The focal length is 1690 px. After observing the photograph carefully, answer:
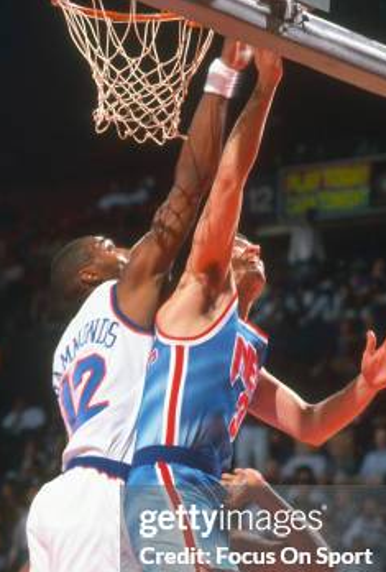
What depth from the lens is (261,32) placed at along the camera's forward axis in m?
4.76

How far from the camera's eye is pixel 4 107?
2545 centimetres

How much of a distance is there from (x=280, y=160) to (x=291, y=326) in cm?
370

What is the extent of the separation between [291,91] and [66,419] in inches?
659

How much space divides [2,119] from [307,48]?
69.5ft

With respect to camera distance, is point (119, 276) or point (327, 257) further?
point (327, 257)

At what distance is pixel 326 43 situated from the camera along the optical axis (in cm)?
494

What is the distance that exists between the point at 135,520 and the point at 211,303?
27.4 inches

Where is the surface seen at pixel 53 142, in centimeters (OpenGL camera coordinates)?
(-215, 221, -2607)

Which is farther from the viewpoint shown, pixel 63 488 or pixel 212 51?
pixel 212 51

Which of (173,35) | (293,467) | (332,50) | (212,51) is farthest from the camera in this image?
(293,467)

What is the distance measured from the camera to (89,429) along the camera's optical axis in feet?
17.6

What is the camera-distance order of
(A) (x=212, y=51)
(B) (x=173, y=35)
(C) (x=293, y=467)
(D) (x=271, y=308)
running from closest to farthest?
1. (B) (x=173, y=35)
2. (A) (x=212, y=51)
3. (C) (x=293, y=467)
4. (D) (x=271, y=308)

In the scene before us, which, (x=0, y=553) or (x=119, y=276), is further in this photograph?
(x=0, y=553)

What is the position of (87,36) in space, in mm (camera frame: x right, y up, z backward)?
(-364, 862, -5892)

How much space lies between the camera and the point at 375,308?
60.4 feet

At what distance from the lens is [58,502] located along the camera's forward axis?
525 centimetres

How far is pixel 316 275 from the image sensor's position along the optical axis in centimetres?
2003

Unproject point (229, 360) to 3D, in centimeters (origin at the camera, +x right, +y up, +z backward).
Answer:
(11, -23, -513)

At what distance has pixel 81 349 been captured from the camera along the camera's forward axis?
17.8 ft

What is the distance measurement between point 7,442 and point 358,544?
45.7ft

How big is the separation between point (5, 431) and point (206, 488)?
49.1ft

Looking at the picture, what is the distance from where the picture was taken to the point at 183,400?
504 cm
